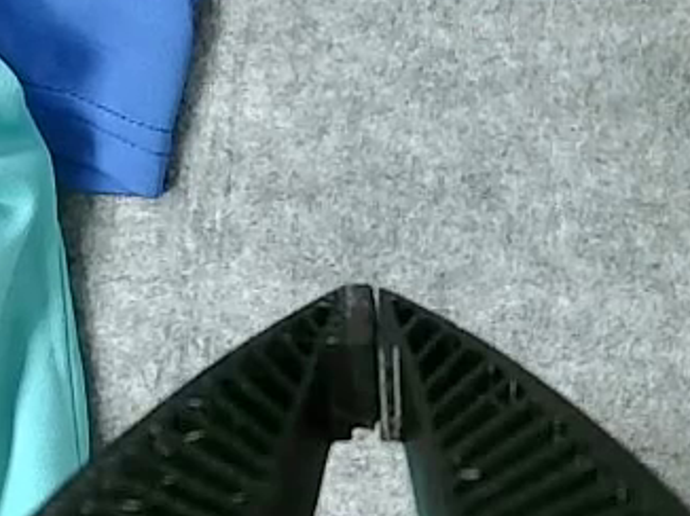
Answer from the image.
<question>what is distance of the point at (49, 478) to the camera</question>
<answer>10.4in.</answer>
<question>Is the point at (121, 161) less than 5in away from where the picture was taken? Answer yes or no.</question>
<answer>No.</answer>
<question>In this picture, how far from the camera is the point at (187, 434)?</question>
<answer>4.1in.</answer>
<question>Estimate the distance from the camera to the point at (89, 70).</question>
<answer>10.2in.</answer>
